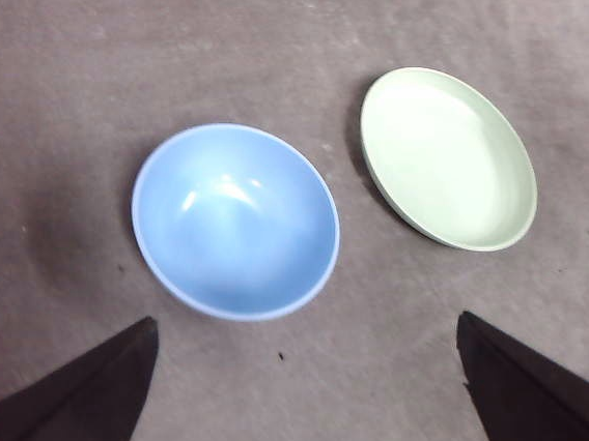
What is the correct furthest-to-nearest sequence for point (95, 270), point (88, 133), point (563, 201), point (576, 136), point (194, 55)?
1. point (576, 136)
2. point (563, 201)
3. point (194, 55)
4. point (88, 133)
5. point (95, 270)

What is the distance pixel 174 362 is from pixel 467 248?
0.872 feet

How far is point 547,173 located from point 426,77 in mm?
187

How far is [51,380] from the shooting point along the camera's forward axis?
9.1 cm

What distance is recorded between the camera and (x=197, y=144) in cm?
32.6

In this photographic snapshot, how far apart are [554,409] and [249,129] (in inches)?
11.24

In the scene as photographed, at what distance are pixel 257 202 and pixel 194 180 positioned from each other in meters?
0.050

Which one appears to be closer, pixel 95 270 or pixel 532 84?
pixel 95 270

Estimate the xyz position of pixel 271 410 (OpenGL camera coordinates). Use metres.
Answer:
(-0.016, -0.128, -0.319)

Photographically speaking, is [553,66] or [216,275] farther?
[553,66]

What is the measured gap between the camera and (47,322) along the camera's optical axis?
29.1 centimetres

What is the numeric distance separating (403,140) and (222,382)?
0.286 metres

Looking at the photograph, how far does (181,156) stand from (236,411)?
0.173 metres

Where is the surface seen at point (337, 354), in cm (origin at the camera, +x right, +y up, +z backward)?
(3.2, -10.1, -35.3)

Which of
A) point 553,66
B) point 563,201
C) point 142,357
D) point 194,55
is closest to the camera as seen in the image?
point 142,357

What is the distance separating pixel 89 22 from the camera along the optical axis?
1.269ft

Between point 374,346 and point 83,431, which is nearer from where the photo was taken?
point 83,431

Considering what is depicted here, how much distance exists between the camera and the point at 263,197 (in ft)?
1.187

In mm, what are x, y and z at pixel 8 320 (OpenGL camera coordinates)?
(-167, -59, -284)

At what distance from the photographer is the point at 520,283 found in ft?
1.478

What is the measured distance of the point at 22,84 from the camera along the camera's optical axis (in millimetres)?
345

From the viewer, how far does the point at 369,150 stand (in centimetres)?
41.4

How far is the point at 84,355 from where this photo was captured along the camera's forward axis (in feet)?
0.332
